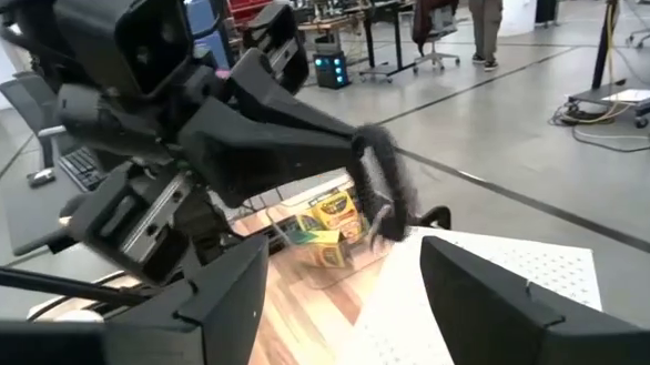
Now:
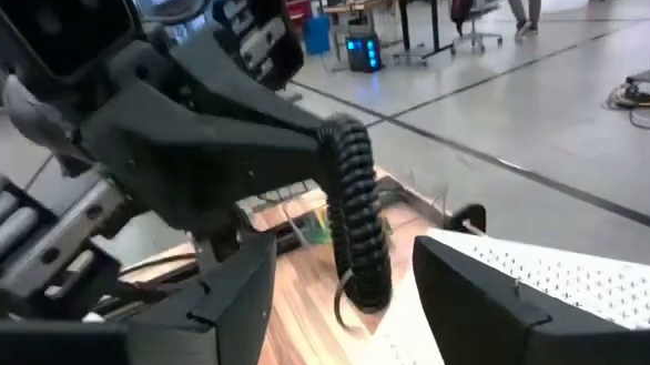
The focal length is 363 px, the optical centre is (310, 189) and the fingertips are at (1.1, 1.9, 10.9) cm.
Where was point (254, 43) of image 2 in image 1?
[277, 61]
